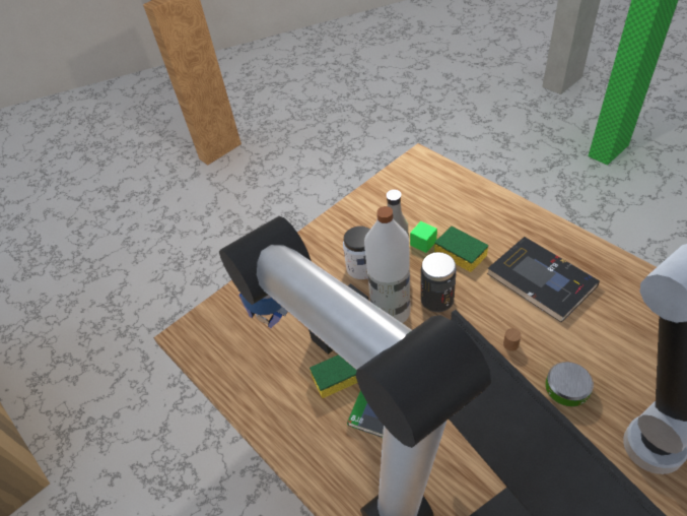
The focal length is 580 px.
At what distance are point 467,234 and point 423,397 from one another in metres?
0.970

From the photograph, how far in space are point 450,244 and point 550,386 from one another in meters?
0.411

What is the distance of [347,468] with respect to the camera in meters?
1.088

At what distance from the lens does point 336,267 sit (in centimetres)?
142.3

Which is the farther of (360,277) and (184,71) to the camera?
(184,71)

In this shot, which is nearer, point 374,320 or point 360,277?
point 374,320

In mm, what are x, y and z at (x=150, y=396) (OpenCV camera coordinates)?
(-667, 480, 1994)

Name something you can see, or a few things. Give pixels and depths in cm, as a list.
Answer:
- book [543,278]: 131.3 cm
- cylinder [511,339]: 119.6 cm
- jar [355,252]: 131.9 cm
- cube [423,237]: 139.6 cm

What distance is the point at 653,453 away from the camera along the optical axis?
1018 mm

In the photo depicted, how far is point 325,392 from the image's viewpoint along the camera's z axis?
117.7 centimetres

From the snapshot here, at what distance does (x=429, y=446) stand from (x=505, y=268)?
827 mm

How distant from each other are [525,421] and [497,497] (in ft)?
1.039

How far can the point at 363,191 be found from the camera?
62.79 inches

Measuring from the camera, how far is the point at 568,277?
130.8 centimetres

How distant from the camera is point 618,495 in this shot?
26.04 inches

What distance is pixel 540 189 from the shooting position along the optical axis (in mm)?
2475

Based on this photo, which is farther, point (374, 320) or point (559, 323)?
point (559, 323)

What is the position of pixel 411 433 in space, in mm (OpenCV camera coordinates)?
(56, 145, 477)
